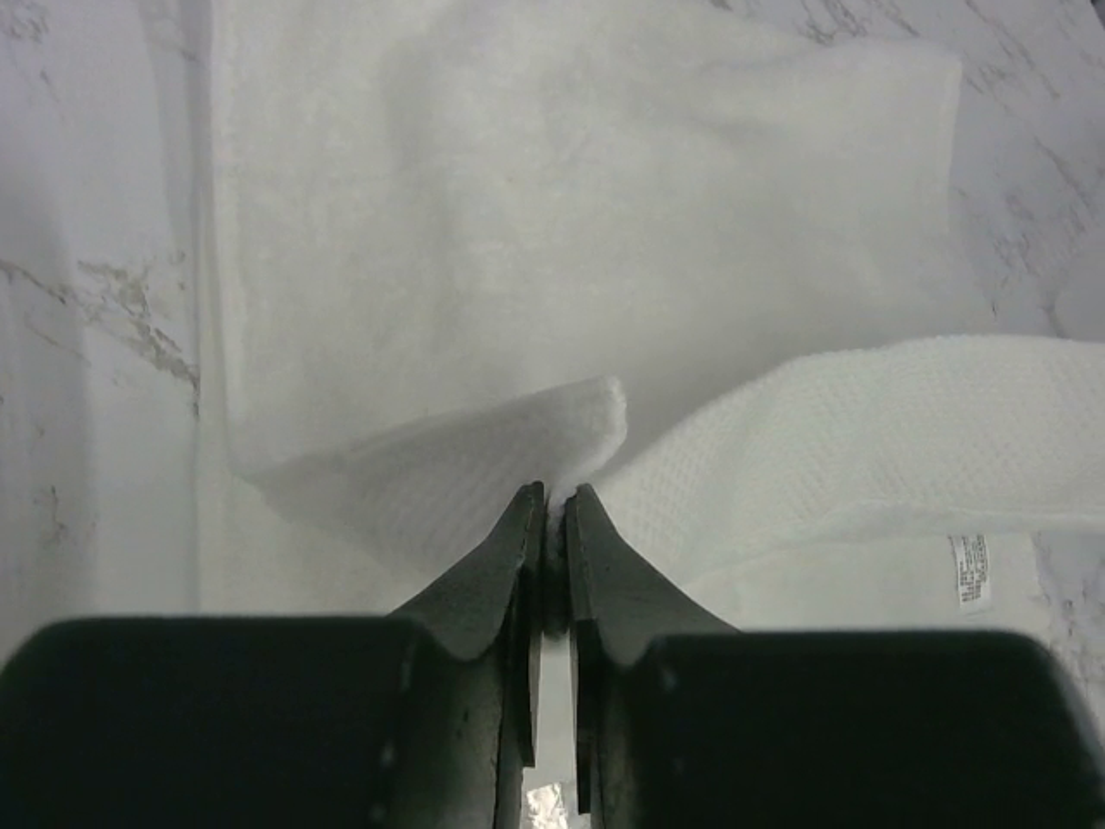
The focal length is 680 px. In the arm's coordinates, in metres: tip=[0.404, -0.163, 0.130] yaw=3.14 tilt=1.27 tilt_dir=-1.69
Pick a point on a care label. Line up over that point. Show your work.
Care label: at (967, 569)
Going straight down, the gripper lands at: (555, 501)
Offset right in the picture: about 0.263 m
Offset up in the picture: about 0.012 m, ignoring height (the point only appears below the landing spot because of the viewpoint)
Picture right, in the arm's axes = (cos(yaw), sin(yaw)) = (cos(3.14), sin(3.14)) = (-1.000, 0.002)
Picture up, in the arm's axes = (-sin(yaw), cos(yaw)) = (-0.002, -1.000)
Move = offset right * picture right + offset up * picture up = 0.263 * (-1.000, 0.002) + 0.012 * (-0.002, -1.000) = (-0.263, -0.011) m
New position = tip + move = (0.404, -0.163) + (-0.263, -0.011) = (0.141, -0.174) m
Length of the move = sqrt((-0.263)^2 + (-0.011)^2) = 0.263 m
Lined up to begin with (within 0.02 m)? 0.263 >= 0.02, so no
